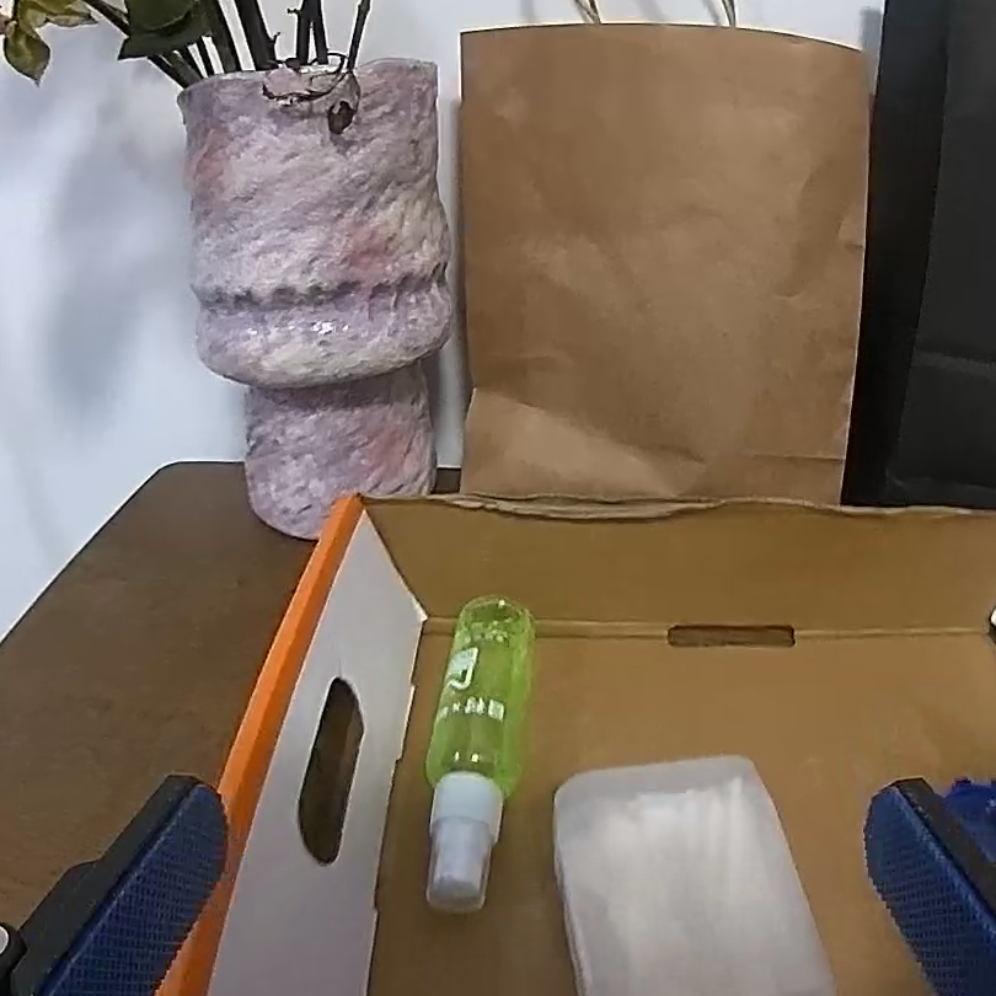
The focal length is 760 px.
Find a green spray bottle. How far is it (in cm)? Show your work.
Location: (478, 718)
Edges: (427, 744), (520, 766)
Size in the image = √((520 - 427)² + (766 - 744)²) = 96 px
Physical size ≈ 3.1 cm
Depth = focal length × physical size / size in the image = 760 × 3.1 / 96 = 24.5 cm
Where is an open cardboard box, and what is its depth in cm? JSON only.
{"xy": [732, 544], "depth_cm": 30.1}
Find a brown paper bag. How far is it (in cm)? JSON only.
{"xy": [659, 261], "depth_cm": 33.6}
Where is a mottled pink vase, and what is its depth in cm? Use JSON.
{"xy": [322, 273], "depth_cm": 29.4}
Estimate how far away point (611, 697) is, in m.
0.295
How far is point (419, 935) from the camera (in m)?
0.205
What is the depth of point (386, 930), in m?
0.205
